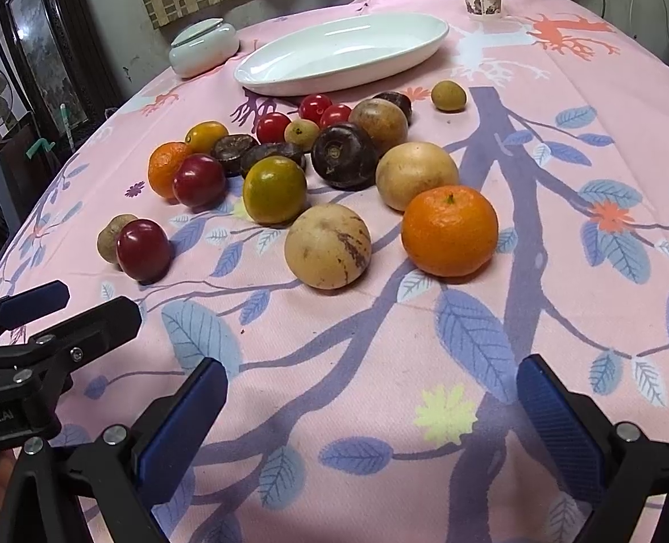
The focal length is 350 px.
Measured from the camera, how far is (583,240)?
5.58 inches

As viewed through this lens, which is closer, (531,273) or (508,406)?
(508,406)

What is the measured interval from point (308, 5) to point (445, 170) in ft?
3.824

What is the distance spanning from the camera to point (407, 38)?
357 mm

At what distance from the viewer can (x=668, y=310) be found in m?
0.102

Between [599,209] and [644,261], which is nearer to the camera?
[644,261]

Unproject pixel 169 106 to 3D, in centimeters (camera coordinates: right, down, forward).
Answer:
(-25.5, -24.2, 44.1)

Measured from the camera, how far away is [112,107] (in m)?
1.195

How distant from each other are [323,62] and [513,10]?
1.131 feet

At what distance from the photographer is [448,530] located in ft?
0.301

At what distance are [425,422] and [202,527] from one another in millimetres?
103

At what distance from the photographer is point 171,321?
17.9 cm

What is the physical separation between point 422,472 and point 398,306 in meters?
0.072

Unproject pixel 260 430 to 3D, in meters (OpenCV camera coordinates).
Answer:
(-0.032, 0.065, 0.132)

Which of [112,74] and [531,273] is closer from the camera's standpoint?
[531,273]

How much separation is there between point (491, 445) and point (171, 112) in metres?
0.508

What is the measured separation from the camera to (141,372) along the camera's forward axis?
16.7 centimetres

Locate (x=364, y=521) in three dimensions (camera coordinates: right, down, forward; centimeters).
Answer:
(0.8, 8.9, 10.1)

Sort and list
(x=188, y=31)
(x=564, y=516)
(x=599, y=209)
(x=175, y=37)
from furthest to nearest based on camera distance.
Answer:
(x=175, y=37) > (x=188, y=31) > (x=599, y=209) > (x=564, y=516)

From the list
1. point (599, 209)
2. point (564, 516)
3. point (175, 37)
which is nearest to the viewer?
point (564, 516)

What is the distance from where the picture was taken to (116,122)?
0.480 metres

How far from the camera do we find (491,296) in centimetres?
14.3
